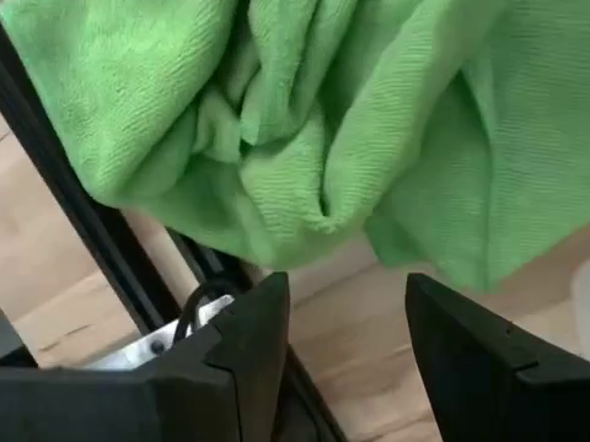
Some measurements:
[INFO] more distant: the spot at pixel (x=199, y=317) or the spot at pixel (x=200, y=33): the spot at pixel (x=199, y=317)
[INFO] the spot at pixel (x=246, y=165) camera distance: 16.9 centimetres
[INFO] distant one of the spot at pixel (x=267, y=274), the spot at pixel (x=327, y=183): the spot at pixel (x=267, y=274)
[INFO] measured distance the spot at pixel (x=337, y=349) to the spot at pixel (x=246, y=165): 14.6 centimetres
